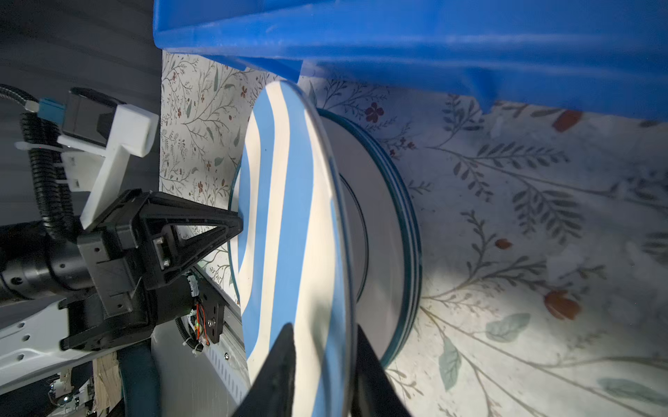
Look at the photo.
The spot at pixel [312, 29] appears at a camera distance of 7.6 cm.
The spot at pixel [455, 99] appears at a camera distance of 13.6 cm.
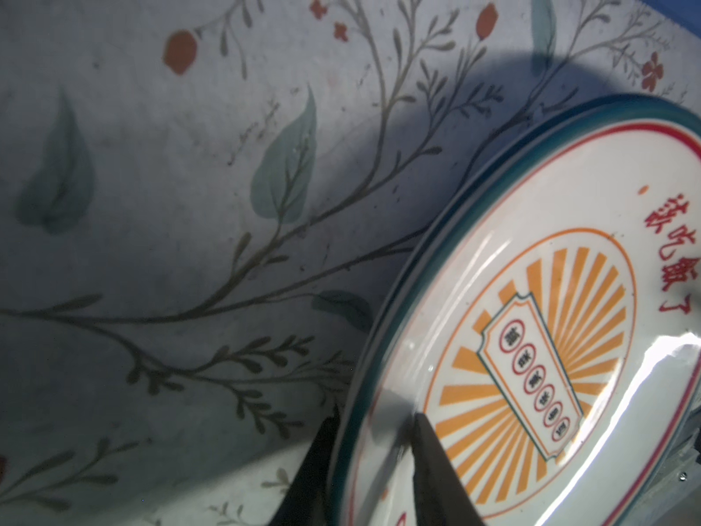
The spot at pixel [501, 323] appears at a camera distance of 10.2 cm.
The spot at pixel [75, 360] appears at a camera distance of 7.5 cm.
